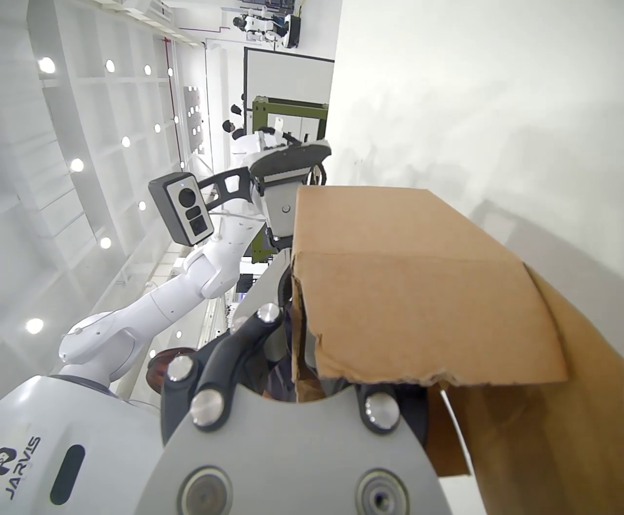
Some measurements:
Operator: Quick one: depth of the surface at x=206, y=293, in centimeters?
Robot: About 48.2 cm.
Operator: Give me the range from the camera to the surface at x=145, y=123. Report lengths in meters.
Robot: About 5.319 m.
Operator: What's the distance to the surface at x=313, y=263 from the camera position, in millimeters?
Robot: About 79 mm.
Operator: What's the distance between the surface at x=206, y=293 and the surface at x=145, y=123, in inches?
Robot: About 262.5 in.
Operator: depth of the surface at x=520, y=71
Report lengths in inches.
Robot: About 4.4 in.
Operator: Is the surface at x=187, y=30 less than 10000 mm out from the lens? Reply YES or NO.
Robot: YES.
